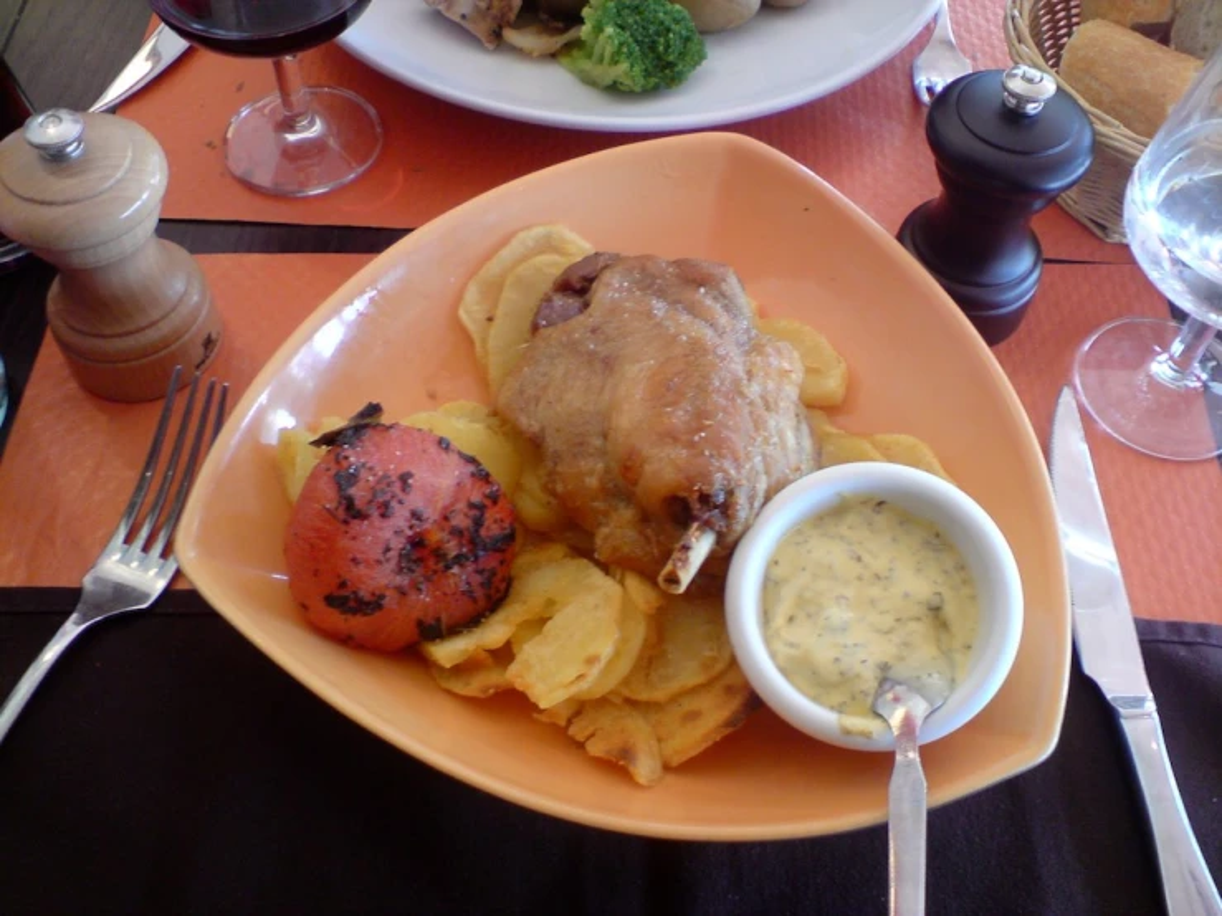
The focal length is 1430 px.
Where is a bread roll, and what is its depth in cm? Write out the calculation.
Position in the image: (1126, 75)
Endpoints: (1065, 45), (1178, 100)
Span in pixels = sqrt((1178 - 1065)**2 + (100 - 45)**2) = 126 px
Real span ~ 5.0 cm
Distance from the camera = focal length * real span / span in pixels = 1430 * 5.0 / 126 = 56.7 cm
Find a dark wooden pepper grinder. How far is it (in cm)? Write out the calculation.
Position in the image: (996, 187)
Endpoints: (973, 323), (1022, 65)
Span in pixels = sqrt((1022 - 973)**2 + (323 - 65)**2) = 263 px
Real span ~ 9.6 cm
Distance from the camera = focal length * real span / span in pixels = 1430 * 9.6 / 263 = 52.2 cm
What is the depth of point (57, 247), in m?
0.472
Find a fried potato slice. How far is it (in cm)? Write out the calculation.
Position in the image: (516, 605)
Endpoints: (432, 662), (586, 559)
Span in pixels = sqrt((586 - 432)**2 + (662 - 559)**2) = 185 px
Real span ~ 6.0 cm
Distance from the camera = focal length * real span / span in pixels = 1430 * 6.0 / 185 = 46.4 cm
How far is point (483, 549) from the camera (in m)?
0.454
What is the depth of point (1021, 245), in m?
0.553
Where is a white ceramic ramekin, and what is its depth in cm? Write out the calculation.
Position in the image: (921, 505)
Endpoints: (726, 597), (1021, 591)
Span in pixels = sqrt((1021 - 726)**2 + (597 - 591)**2) = 295 px
Real span ~ 8.9 cm
Distance from the camera = focal length * real span / span in pixels = 1430 * 8.9 / 295 = 43.1 cm
